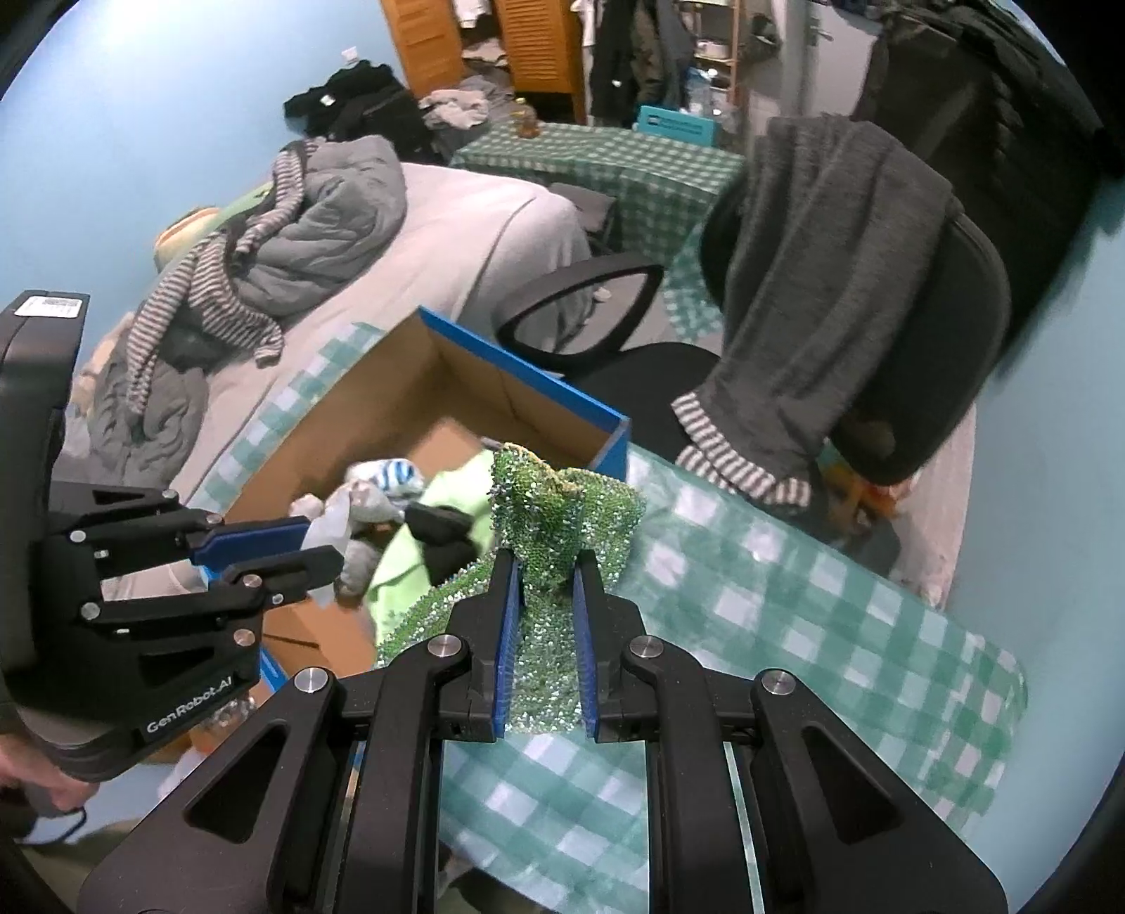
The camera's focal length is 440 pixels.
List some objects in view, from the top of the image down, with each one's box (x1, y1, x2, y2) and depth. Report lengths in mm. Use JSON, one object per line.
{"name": "black bag", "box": [328, 80, 442, 164], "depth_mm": 1378}
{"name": "cardboard box", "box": [636, 105, 716, 146], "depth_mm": 1429}
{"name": "gray blanket", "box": [673, 117, 959, 507], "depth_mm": 372}
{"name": "gray blanket", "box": [59, 136, 406, 487], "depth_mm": 1065}
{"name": "striped cloth", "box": [126, 140, 319, 416], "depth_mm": 792}
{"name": "cardboard box", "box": [227, 309, 629, 676], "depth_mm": 441}
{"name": "striped cloth", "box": [671, 392, 811, 508], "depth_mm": 603}
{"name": "light green cloth", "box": [365, 450, 494, 643], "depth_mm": 329}

